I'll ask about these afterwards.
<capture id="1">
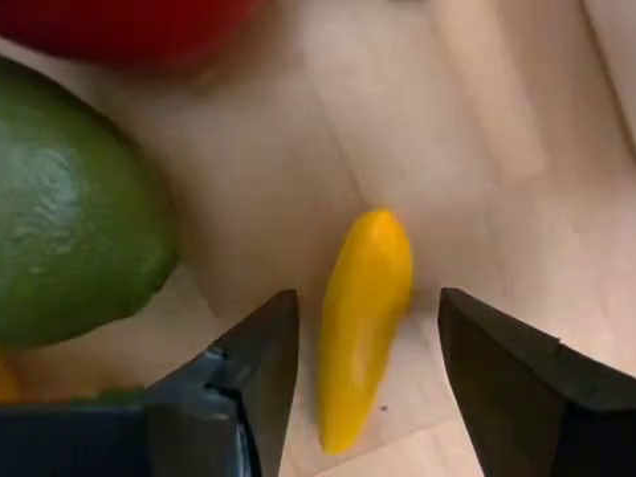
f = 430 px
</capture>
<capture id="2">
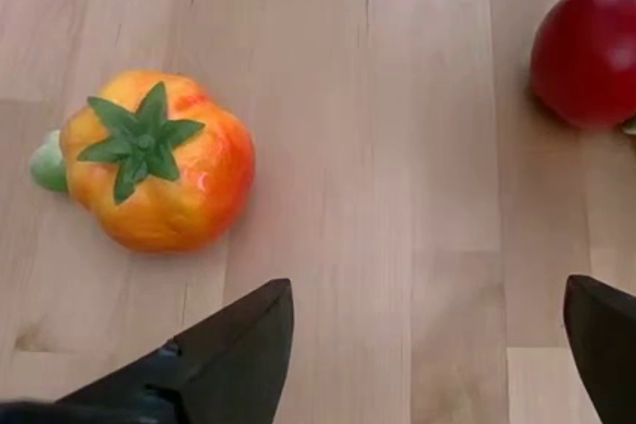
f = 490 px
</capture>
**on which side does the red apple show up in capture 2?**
right

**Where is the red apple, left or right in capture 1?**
left

